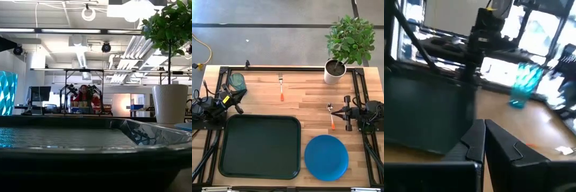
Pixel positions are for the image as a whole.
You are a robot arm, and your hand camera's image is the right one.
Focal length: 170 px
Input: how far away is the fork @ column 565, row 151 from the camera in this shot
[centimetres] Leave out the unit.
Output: 45.9
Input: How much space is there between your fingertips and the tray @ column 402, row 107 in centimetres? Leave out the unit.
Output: 39.4
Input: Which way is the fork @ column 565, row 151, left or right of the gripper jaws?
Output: right
